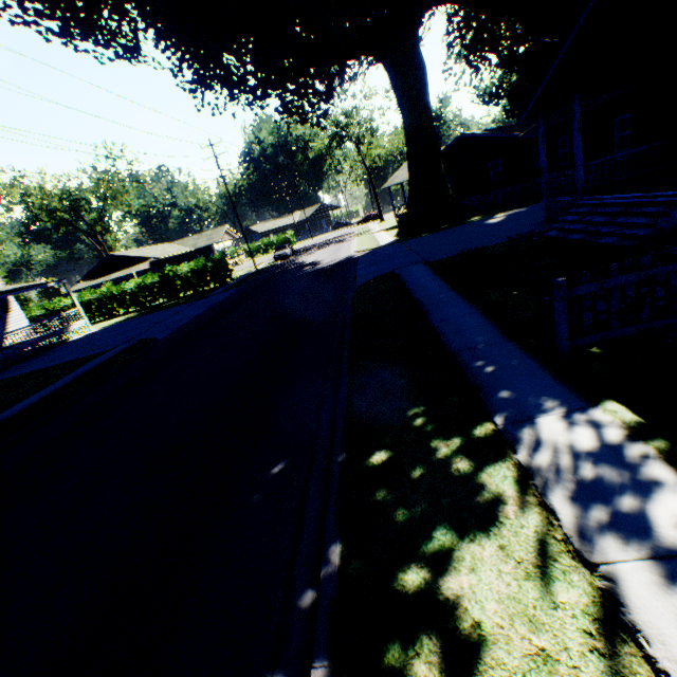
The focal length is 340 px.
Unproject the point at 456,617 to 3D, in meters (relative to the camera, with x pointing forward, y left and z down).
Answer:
(2.46, -0.86, 2.02)

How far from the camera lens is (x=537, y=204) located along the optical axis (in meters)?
22.4

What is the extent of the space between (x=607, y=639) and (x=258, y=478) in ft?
12.4

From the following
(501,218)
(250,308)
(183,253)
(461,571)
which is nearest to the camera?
(461,571)

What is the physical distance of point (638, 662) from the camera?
2.00m

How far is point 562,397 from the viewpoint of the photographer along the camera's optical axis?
14.1 ft

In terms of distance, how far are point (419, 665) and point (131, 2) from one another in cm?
2900

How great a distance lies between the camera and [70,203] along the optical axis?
68812 millimetres

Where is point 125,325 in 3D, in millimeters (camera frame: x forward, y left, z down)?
(25031, 15762, -978)

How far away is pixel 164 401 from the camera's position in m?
8.38

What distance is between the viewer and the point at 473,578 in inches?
105

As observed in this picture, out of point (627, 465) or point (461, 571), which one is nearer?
point (461, 571)

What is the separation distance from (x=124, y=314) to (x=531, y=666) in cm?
3845

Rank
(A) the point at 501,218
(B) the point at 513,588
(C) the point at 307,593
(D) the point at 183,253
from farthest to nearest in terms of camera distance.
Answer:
1. (D) the point at 183,253
2. (A) the point at 501,218
3. (C) the point at 307,593
4. (B) the point at 513,588

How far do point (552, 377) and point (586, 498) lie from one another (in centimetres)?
212

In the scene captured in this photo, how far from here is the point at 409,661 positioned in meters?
2.30

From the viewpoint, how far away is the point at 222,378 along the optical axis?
8750 mm

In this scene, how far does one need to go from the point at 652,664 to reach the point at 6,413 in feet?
51.8

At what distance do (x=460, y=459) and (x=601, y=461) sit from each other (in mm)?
1305

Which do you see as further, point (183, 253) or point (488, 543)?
point (183, 253)

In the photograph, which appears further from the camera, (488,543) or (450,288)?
(450,288)

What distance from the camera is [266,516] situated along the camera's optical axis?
400 centimetres

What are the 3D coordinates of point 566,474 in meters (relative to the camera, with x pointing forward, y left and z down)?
(3.28, -2.21, 1.32)
